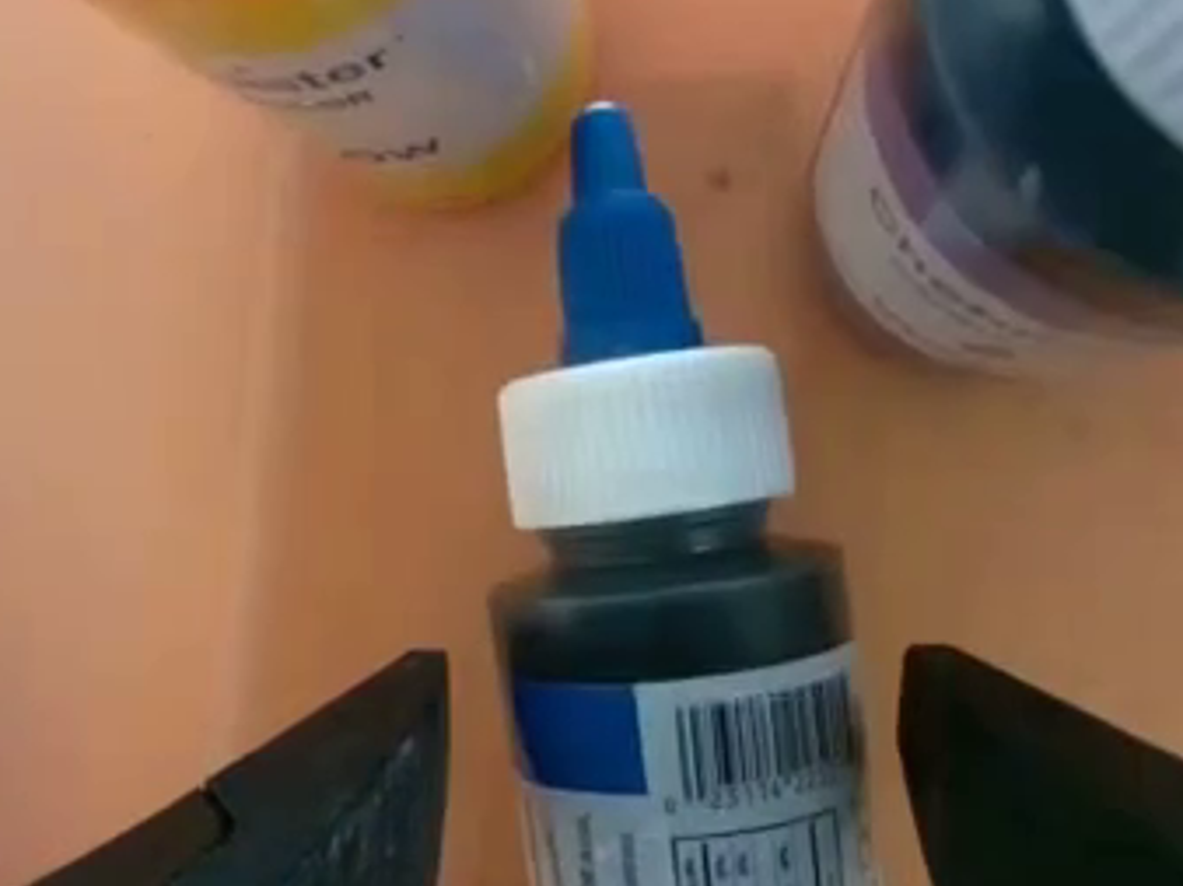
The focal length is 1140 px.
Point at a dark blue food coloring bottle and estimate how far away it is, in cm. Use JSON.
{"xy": [677, 772], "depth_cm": 9.0}
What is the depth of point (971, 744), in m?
0.090
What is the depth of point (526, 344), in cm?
12.8
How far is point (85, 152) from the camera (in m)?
0.135
